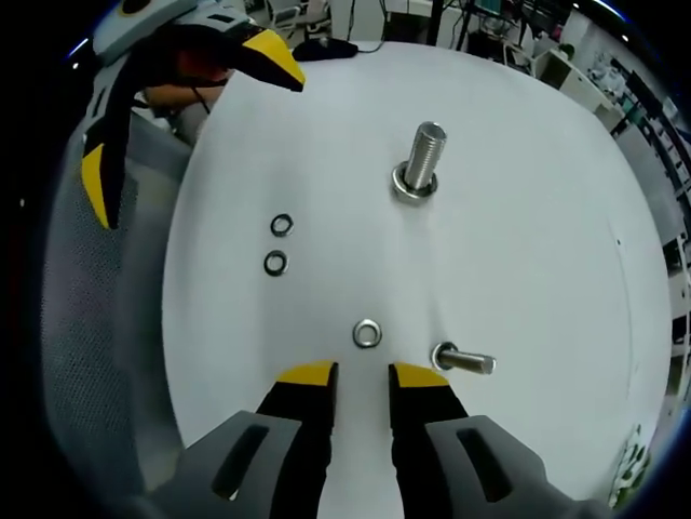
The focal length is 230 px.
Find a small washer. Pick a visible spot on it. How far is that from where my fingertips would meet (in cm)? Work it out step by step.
Where the fingertips would meet: pixel (360, 369), depth ≈ 12.5 cm
Small washer: pixel (365, 323), depth ≈ 14.4 cm
Ahead = object depth - fingertip depth = 14.4 - 12.5 = 1.9 cm
Right of the fingertips ≈ 0.4 cm
Down from the fingertips ≈ -2.4 cm
Total distance = √(ahead² + right² + down²) = √(1.9² + 0.4² + (-2.4)²) = 3.1 cm
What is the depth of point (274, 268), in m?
0.156
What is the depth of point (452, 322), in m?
0.144
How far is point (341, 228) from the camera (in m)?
0.164
